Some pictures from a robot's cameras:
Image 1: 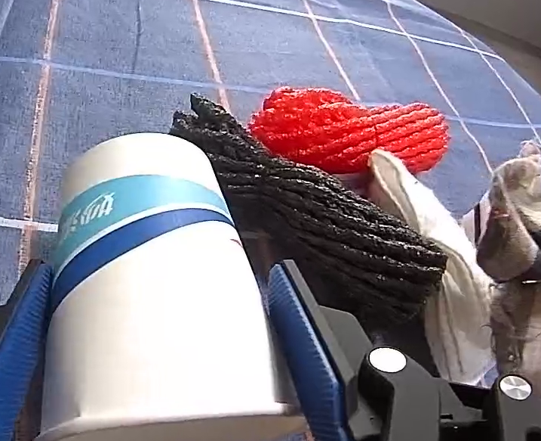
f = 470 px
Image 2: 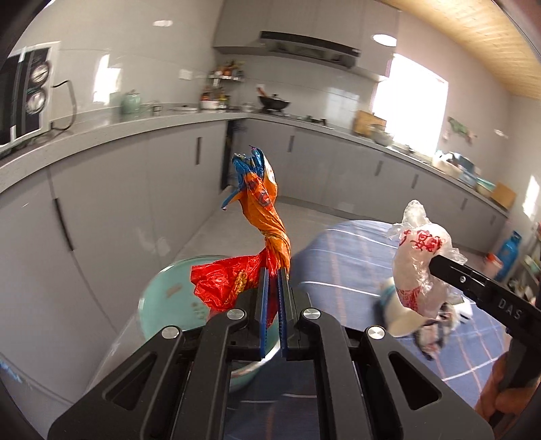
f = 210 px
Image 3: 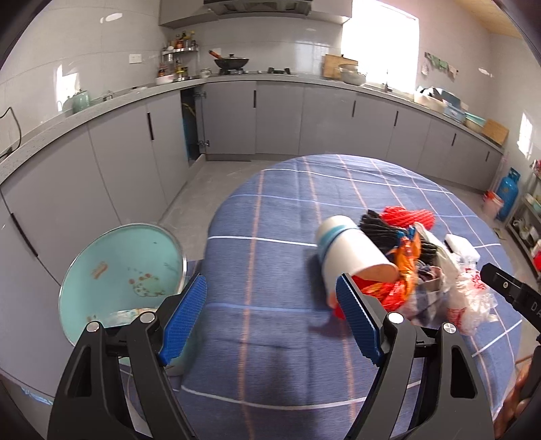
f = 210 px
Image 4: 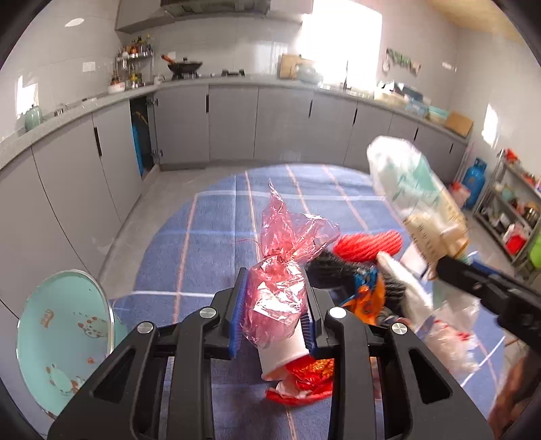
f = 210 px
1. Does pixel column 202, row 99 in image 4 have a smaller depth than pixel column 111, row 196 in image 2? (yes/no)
no
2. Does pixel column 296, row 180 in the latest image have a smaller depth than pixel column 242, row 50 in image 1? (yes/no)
no
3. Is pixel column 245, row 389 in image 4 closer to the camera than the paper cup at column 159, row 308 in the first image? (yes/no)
no
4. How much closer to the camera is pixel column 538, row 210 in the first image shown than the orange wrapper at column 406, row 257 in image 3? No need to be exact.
7 centimeters
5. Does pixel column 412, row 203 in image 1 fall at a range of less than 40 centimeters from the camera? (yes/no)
yes
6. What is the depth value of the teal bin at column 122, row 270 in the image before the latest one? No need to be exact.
about 31 centimeters
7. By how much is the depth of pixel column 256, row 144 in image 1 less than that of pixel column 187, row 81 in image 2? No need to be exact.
124 centimeters
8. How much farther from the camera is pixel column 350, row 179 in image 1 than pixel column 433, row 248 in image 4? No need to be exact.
9 centimeters
